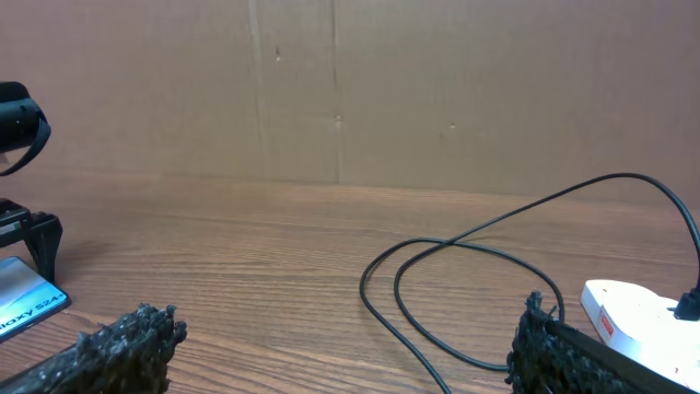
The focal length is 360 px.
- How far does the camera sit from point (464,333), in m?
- 0.328 meters
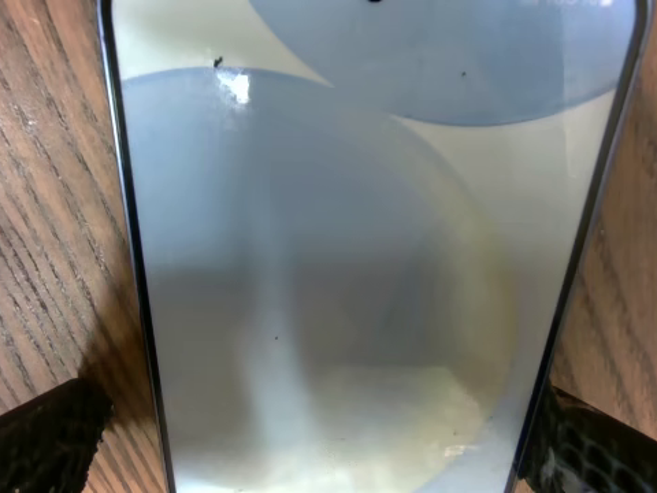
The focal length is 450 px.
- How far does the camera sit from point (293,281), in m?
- 0.083 meters
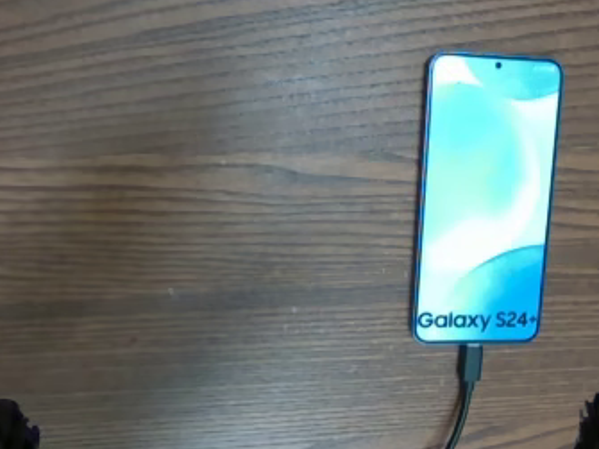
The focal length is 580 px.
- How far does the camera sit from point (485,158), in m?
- 0.311 meters
